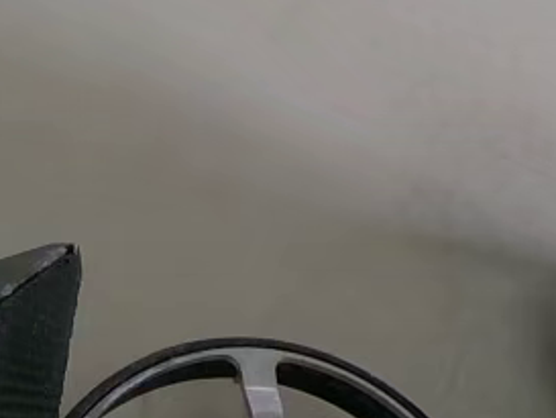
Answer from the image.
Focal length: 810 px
1. Checking: how far is point (477,68) from point (530,137)? Measure in cm.
about 3.6 centimeters
2. Estimate the true distance between point (227,88) and point (208,43). Measure in cm.
about 2.2 centimeters
3. If I drew a straight line from point (351,19) to point (271,94), how long would it be? Measure in cm.
about 6.2 centimeters
4. What's the depth to point (227,88)? Measure in cm.
about 23.9 centimeters
5. Give me the depth of point (208,43). Measure in cm.
about 25.2 centimeters
6. Is point (308,84) out past 13 centimeters from the camera? (Y/N)
Y
